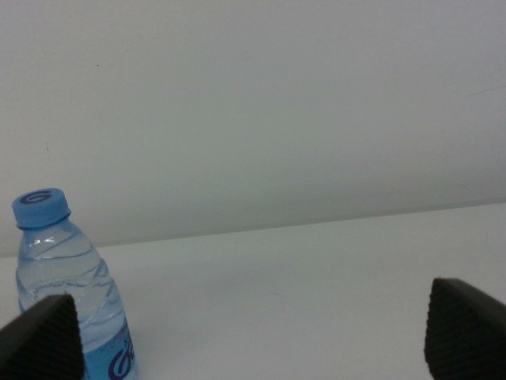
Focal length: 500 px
[request] To center the gripper on the bottle, go left or right?
[reply] Left.
[request] So how far away from us is the bottle in this picture? A rough figure will do.
[reply] 0.32 m.
[request] Looking down the gripper's axis, how far ahead of the tips is the blue cap? A rough figure will do.
[reply] 0.20 m.
[request] Does the end effector have to travel left to line up with the blue cap? Yes or no?
[reply] Yes.
